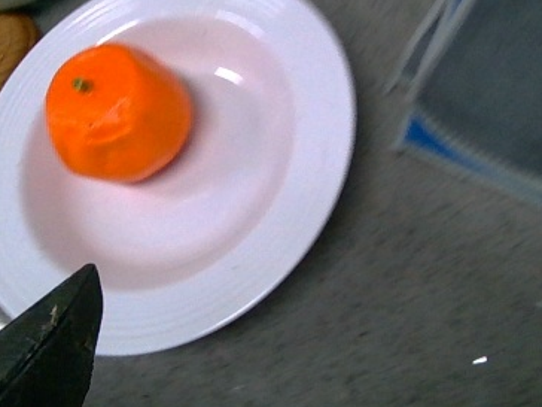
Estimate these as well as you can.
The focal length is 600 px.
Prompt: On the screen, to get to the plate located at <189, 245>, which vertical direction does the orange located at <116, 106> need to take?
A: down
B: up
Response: A

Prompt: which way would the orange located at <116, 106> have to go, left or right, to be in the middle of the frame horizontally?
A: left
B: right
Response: B

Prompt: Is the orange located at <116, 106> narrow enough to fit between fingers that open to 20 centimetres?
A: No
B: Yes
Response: B

